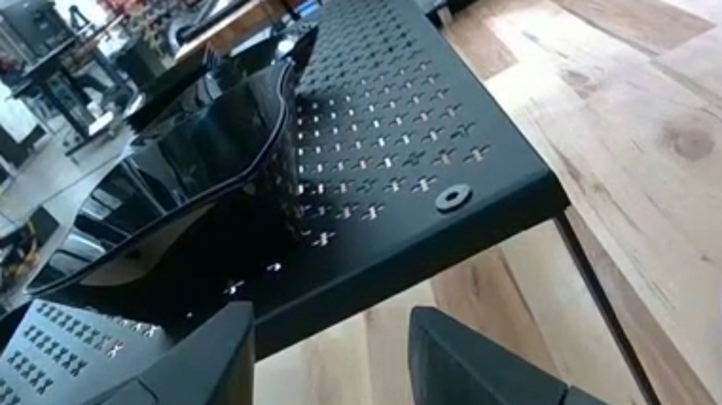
- Tell me if the spot at (605, 110) is farther away than the spot at (666, 167). Reply YES or NO.
- YES
- Tell me by how much the spot at (705, 55) is farther from the camera than the spot at (288, 332). A rough figure will do.
- 241 millimetres
- Which one is less deep in the scene, the spot at (88, 80) or the spot at (198, 133)?
- the spot at (198, 133)
